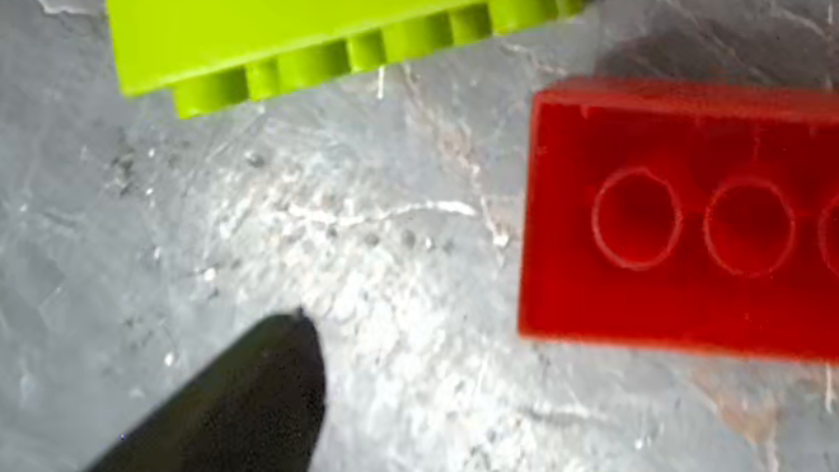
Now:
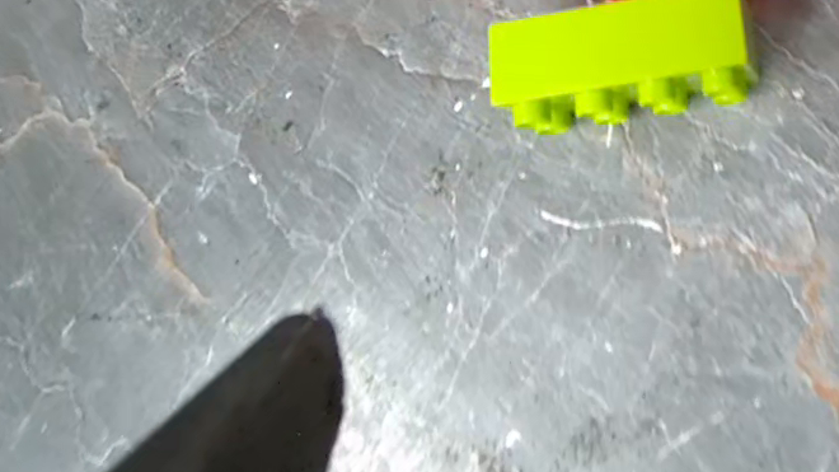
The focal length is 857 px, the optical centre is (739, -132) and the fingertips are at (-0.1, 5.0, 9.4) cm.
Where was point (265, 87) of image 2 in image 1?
out of view
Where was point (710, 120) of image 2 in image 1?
[535, 44]
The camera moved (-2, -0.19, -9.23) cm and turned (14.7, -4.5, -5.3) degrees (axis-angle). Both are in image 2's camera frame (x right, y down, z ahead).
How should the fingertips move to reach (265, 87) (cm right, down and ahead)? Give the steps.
Match in image 1: out of view, so can't triangulate
Depth: about 24.9 cm
Right of the camera: about -13.8 cm
Down from the camera: about 5.9 cm
Offset = (right, down, depth) - fingertips = (-13.8, 5.9, 24.9) - (-0.1, 5.0, 9.4) = (-13.7, 0.9, 15.5) cm
Between the fingers? no
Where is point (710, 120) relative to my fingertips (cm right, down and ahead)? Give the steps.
Match in image 1: (535, 44)
Lens distortion: small
Corrected for the turn = (535, 44) rotated by (-14.7, 4.5, 5.3) degrees = (563, 267)
Disparity in x = 563 - 710 = -147 px
Pixels from centre = 563 - 739 = -176 px
Depth = (focal length * move right - pixels from centre * move ahead) / disparity = (857 * (-2) - (-176) * (-9.23)) / (-147) = (-1714 - 1624.48) / (-147) = -3338.48 / (-147) = 22.7 cm
Right of the camera: about -0.8 cm
Down from the camera: about 6.3 cm
Offset = (right, down, depth) - fingertips = (-0.8, 6.3, 22.7) - (-0.1, 5.0, 9.4) = (-0.7, 1.3, 13.3) cm
Between the fingers? no
